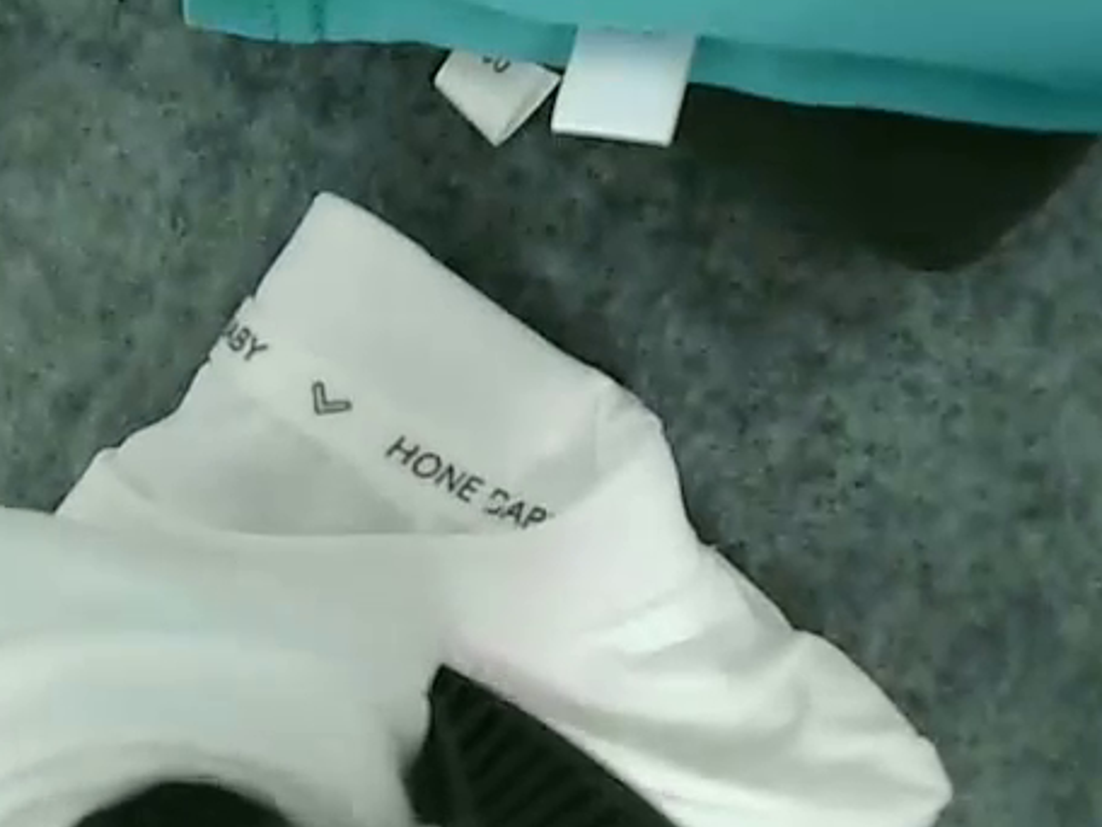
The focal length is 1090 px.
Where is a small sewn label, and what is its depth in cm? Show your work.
Location: (627, 78)
Opposite edges: (565, 77), (684, 92)
Size in the image = √((684 − 565)² + (92 − 77)²) = 120 px
Real size ≈ 1.3 cm
Depth = focal length × real size ÷ size in the image = 1090 × 1.3 ÷ 120 = 11.8 cm
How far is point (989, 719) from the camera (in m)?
0.172
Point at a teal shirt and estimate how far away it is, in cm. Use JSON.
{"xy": [1006, 25], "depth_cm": 10.8}
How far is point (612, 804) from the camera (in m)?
0.104
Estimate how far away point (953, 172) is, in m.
0.144
